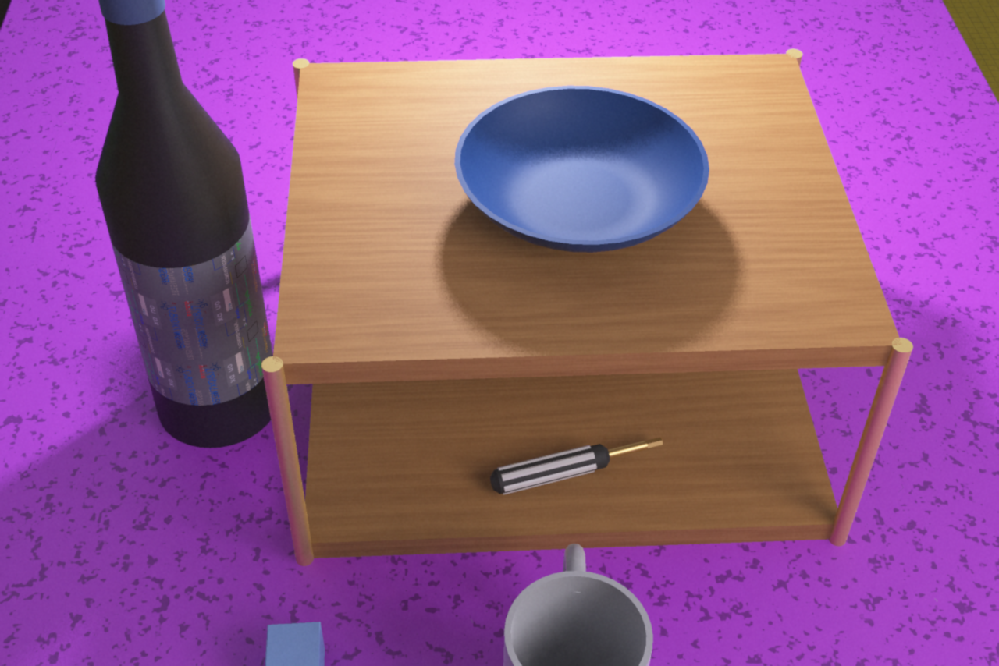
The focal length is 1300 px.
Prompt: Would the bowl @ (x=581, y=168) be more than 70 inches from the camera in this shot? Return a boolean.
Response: False

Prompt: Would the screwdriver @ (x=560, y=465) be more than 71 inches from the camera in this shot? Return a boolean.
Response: False

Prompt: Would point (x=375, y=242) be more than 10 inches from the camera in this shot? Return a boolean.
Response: True

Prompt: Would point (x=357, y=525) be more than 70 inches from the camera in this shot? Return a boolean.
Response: False

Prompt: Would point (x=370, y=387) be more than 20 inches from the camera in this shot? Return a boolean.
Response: True

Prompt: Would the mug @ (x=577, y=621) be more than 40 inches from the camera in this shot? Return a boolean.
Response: False

